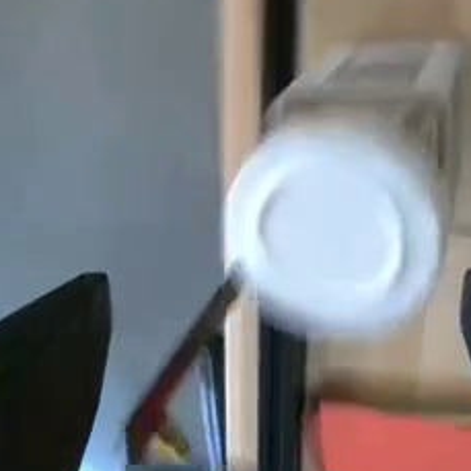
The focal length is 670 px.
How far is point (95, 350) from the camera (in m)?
0.091
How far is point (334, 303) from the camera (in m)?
0.130
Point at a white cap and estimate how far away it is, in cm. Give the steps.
Pixel: (336, 208)
Edge pixels: (225, 228), (445, 228)
Span in the image = 445 − 225 = 220 px
Real span ≈ 4.2 cm
Distance from the camera = focal length × real span ÷ span in the image = 670 × 4.2 ÷ 220 = 12.8 cm
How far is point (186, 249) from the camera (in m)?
1.061
